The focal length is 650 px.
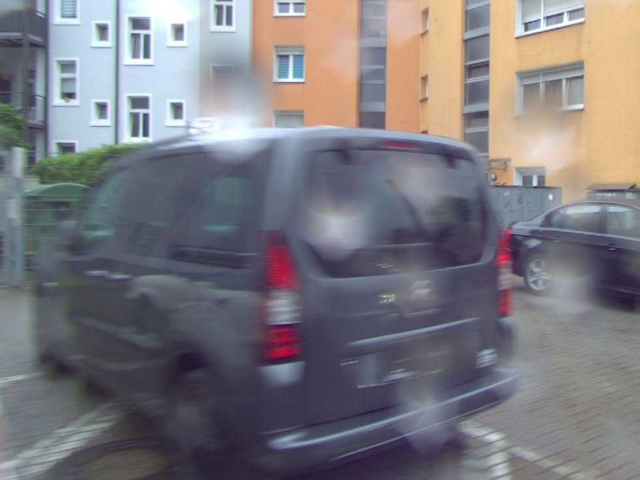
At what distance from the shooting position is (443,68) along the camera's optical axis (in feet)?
82.7

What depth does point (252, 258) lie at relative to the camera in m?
2.87

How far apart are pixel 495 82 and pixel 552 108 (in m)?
2.60

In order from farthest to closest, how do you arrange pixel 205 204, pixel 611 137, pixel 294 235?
pixel 611 137, pixel 205 204, pixel 294 235

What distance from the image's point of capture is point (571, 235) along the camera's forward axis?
867 centimetres

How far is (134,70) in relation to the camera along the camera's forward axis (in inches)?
1088

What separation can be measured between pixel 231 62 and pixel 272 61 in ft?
5.71

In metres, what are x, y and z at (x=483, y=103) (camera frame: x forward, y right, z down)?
(23.43, 6.12, -4.93)

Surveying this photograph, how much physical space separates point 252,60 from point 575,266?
22184mm

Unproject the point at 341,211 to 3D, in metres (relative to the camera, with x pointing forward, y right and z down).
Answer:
(2.91, 0.10, -0.12)

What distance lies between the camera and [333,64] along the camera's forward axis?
2771cm

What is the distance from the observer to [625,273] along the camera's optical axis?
316 inches

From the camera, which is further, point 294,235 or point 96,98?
point 96,98

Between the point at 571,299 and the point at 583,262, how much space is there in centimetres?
51

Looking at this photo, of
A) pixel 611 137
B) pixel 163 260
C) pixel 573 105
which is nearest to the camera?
pixel 163 260

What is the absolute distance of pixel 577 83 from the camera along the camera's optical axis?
67.2ft

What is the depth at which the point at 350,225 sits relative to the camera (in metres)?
2.89

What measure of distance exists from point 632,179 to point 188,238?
18.1 m

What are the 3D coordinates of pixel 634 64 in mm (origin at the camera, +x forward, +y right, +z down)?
(18148, 9410, -5071)

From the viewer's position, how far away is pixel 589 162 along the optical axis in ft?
64.4

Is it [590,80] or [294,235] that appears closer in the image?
[294,235]

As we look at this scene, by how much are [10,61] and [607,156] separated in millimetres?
25403

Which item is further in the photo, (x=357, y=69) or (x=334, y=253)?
(x=357, y=69)
